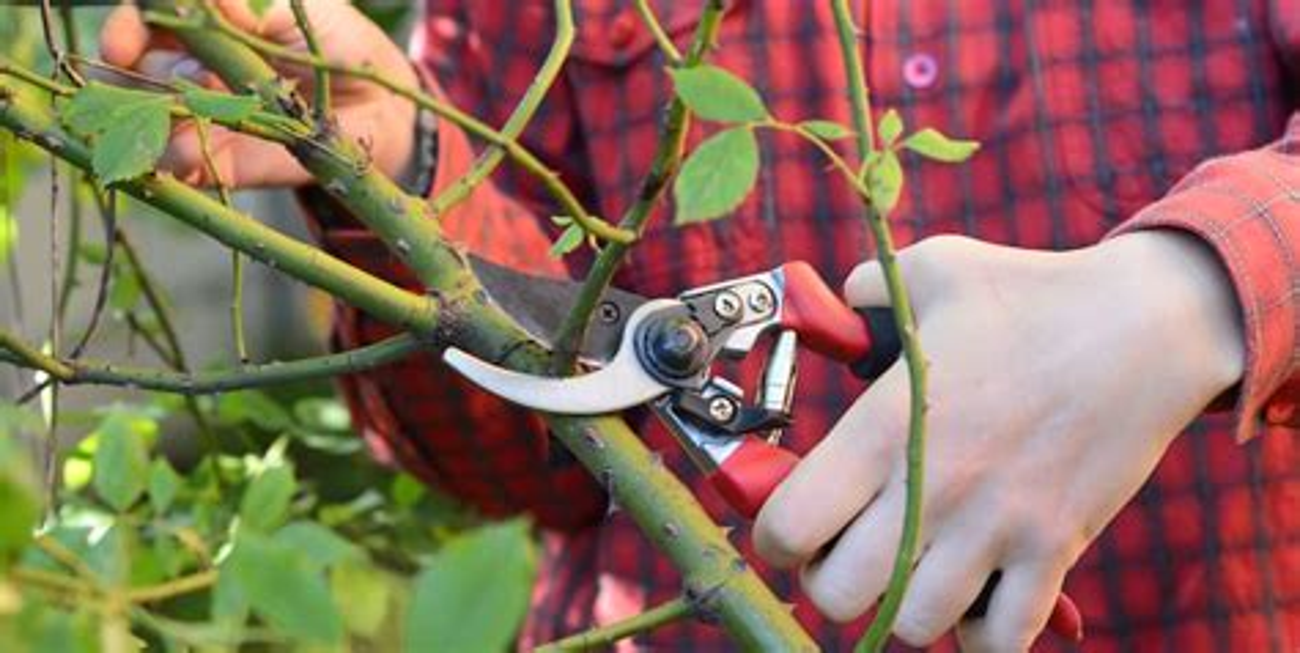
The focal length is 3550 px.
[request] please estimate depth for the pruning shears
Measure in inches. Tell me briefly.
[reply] Depth: 38.9 in.
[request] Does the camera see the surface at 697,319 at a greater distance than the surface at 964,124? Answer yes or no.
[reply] No
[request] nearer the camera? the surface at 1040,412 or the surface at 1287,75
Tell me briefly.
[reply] The surface at 1040,412, by the look of it.
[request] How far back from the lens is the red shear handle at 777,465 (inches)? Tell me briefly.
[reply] Around 39.1 in.
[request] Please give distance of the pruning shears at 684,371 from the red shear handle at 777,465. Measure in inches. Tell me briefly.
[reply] I get 1.5 in.
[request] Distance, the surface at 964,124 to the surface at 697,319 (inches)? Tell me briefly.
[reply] Roughly 12.4 in in a straight line.
